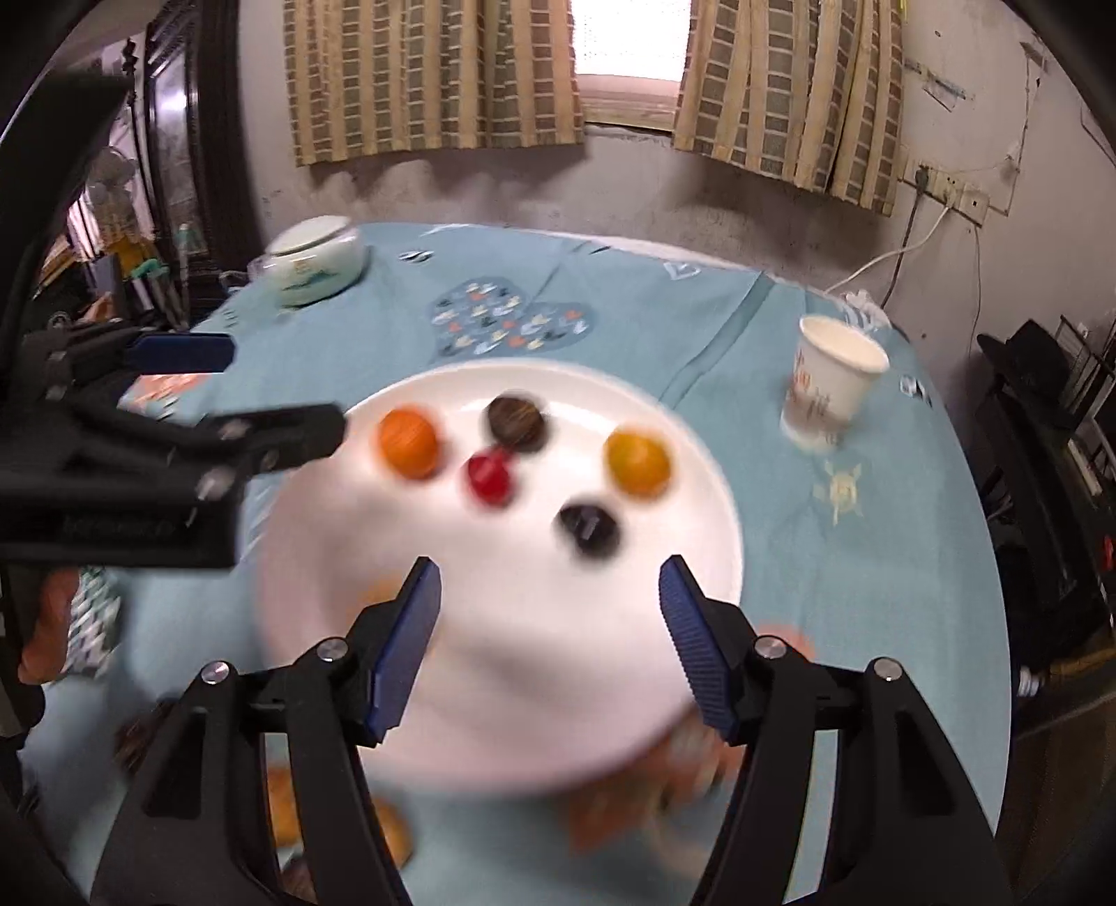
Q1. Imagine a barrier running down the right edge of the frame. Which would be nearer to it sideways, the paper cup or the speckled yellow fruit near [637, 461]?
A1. The paper cup.

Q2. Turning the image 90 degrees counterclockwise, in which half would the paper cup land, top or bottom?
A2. Top.

